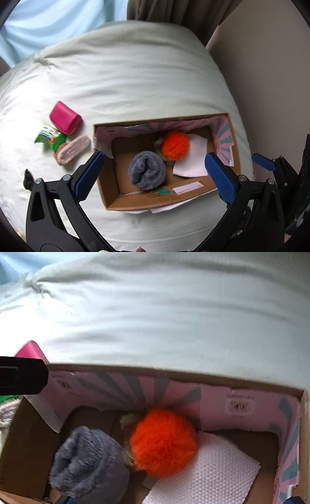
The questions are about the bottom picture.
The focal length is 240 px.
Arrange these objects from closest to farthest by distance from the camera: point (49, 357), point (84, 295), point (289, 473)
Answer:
point (289, 473) → point (49, 357) → point (84, 295)

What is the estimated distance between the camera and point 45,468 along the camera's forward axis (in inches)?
10.46

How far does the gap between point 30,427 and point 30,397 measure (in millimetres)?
35

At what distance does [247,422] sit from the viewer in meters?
0.227

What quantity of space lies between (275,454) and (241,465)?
0.042 meters

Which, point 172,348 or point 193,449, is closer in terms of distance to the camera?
point 193,449

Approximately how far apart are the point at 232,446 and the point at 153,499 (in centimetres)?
9.8

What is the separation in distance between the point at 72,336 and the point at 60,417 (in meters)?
0.194

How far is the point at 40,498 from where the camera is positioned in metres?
0.250

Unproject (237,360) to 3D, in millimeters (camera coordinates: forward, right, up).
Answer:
(313, 112, 27)

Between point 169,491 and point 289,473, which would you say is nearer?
point 289,473

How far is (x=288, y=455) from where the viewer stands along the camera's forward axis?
0.566 feet

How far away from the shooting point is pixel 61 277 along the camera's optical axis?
0.573 m

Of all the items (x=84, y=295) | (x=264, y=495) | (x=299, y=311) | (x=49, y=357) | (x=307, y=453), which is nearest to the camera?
(x=307, y=453)

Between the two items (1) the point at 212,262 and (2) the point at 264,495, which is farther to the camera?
(1) the point at 212,262

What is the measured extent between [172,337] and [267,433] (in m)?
0.201

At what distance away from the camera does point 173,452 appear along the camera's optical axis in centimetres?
20.8

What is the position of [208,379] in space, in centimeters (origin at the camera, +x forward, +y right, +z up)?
(20.2, 4.5, -0.1)

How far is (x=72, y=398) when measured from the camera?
303 millimetres

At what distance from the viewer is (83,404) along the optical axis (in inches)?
12.18

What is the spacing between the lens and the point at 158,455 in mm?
207

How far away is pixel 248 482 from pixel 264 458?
0.034 metres

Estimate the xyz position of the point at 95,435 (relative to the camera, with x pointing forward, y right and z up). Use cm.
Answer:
(22.4, -5.9, -5.4)
